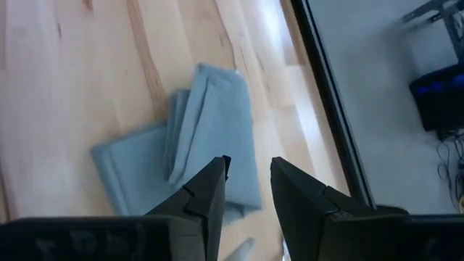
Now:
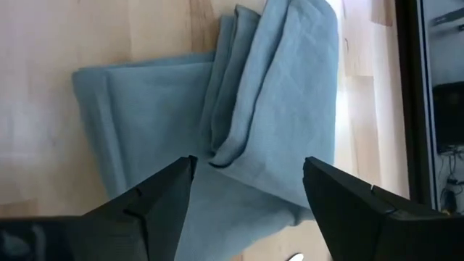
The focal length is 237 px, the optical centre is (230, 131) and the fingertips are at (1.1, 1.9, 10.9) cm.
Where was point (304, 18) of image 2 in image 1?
[217, 89]
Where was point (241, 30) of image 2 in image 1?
[178, 106]
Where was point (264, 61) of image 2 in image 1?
[194, 122]
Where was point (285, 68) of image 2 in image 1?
[208, 122]
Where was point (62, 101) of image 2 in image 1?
[86, 165]
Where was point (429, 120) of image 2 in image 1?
[346, 126]
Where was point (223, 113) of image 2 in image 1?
[174, 156]
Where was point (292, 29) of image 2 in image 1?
[210, 98]
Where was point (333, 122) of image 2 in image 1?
[252, 150]
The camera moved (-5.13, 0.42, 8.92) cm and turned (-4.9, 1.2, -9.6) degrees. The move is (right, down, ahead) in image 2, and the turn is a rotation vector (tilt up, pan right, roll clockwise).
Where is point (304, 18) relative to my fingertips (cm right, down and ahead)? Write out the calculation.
Match in image 1: (217, 89)
Lens distortion: small
With the camera's turn undone = (217, 89) rotated by (4.9, -1.2, 9.6) degrees = (221, 66)
Shift in x = 221 - 304 = -83 px
Pixels from centre = 221 - 230 = -9 px
Depth = (focal length * move right - pixels from centre * move ahead) / shift = (237 * (-5.13) - (-9) * 8.92) / (-83) = (-1215.81 - (-80.28)) / (-83) = -1135.53 / (-83) = 13.7 cm
Right of the camera = (x - centre x) * depth / focal length = (304 - 230) * 13.7 / 237 = 4.3 cm
Down from the camera = (y - centre y) * depth / focal length = (18 - 131) * 13.7 / 237 = -6.5 cm
Offset = (right, down, depth) - fingertips = (4.3, -6.5, 13.7) - (1.1, 1.9, 10.9) = (3.2, -8.4, 2.8) cm
Between the fingers? no
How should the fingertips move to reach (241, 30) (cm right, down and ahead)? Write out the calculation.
Match in image 1: (178, 106)
Lens distortion: small
With the camera's turn undone = (178, 106) rotated by (4.9, -1.2, 9.6) degrees = (179, 76)
Shift in x = 179 - 241 = -62 px
Pixels from centre = 179 - 230 = -51 px
Depth = (focal length * move right - pixels from centre * move ahead) / shift = (237 * (-5.13) - (-51) * 8.92) / (-62) = (-1215.81 - (-454.92)) / (-62) = -760.89 / (-62) = 12.3 cm
Right of the camera = (x - centre x) * depth / focal length = (241 - 230) * 12.3 / 237 = 0.6 cm
Down from the camera = (y - centre y) * depth / focal length = (30 - 131) * 12.3 / 237 = -5.2 cm
Offset = (right, down, depth) - fingertips = (0.6, -5.2, 12.3) - (1.1, 1.9, 10.9) = (-0.5, -7.1, 1.4) cm
Between the fingers? no
